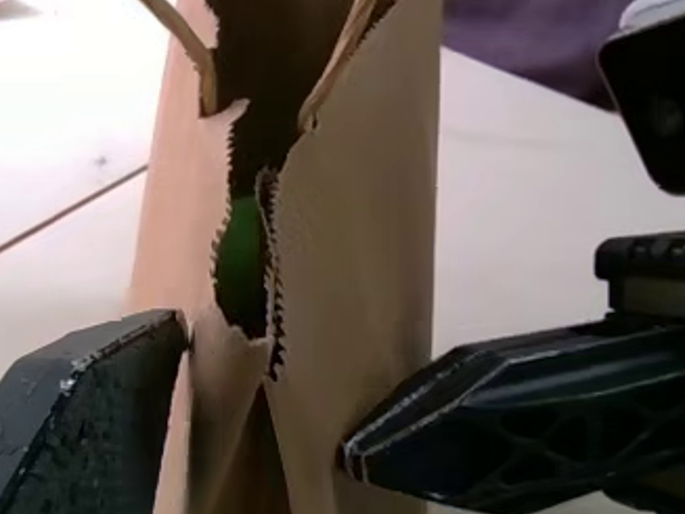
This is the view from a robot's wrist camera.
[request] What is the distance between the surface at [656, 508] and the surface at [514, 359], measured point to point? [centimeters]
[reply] 5.9
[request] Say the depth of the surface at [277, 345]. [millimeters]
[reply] 99
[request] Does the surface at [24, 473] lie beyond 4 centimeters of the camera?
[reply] Yes.
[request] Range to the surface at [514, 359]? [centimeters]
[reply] 13.4
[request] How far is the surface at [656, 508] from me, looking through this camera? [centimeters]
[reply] 16.4
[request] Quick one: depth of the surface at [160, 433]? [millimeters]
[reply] 92
